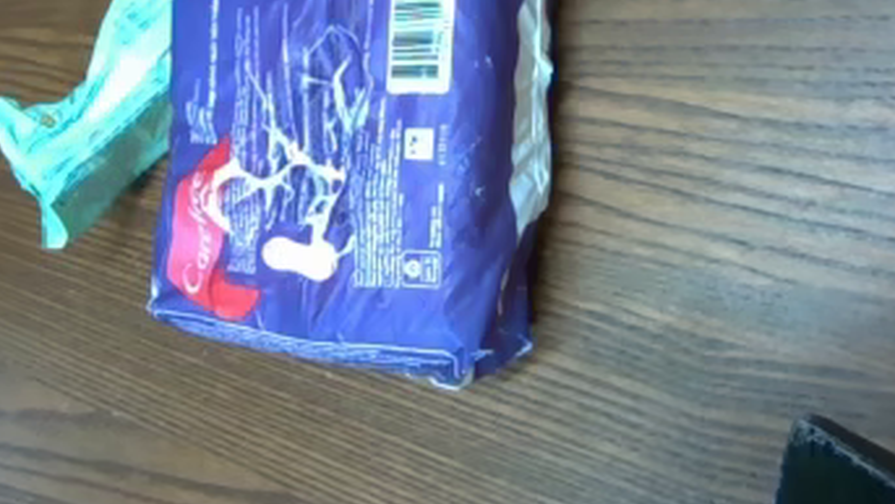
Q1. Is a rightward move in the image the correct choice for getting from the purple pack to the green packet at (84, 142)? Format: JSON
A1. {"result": "no"}

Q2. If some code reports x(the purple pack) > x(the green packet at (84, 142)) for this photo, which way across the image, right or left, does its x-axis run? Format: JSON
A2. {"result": "right"}

